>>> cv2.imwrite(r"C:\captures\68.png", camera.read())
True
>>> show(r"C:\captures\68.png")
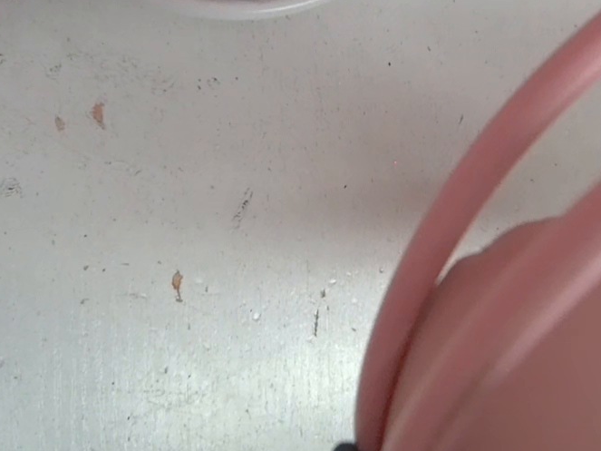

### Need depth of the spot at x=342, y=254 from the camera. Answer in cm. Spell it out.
twenty-five centimetres

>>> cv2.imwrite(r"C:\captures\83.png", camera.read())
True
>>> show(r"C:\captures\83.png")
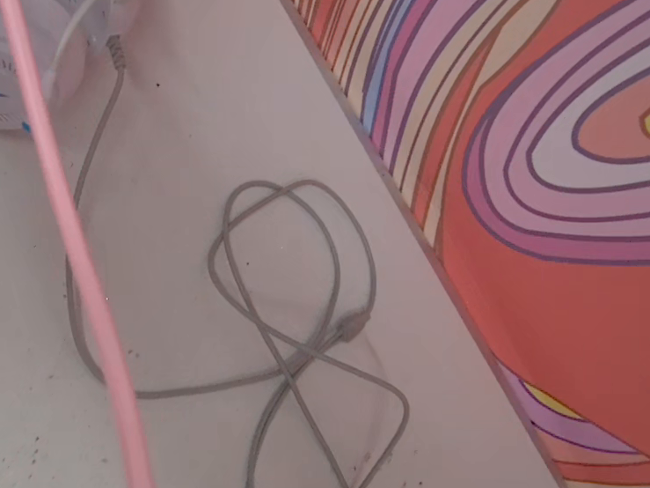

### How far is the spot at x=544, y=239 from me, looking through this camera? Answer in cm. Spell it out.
fifty-eight centimetres

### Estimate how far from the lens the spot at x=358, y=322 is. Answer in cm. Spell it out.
fifty centimetres

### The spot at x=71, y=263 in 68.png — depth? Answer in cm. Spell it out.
twenty-three centimetres

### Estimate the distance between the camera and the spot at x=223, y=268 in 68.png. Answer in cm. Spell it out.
twenty-four centimetres

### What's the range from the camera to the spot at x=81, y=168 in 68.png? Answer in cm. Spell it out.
twenty-two centimetres

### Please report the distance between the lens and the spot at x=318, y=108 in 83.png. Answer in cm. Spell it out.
fifty-four centimetres

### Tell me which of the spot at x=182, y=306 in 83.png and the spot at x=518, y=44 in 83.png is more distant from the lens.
the spot at x=518, y=44 in 83.png

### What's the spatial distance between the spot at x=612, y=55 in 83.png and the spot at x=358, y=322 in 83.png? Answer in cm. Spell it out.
twenty-five centimetres

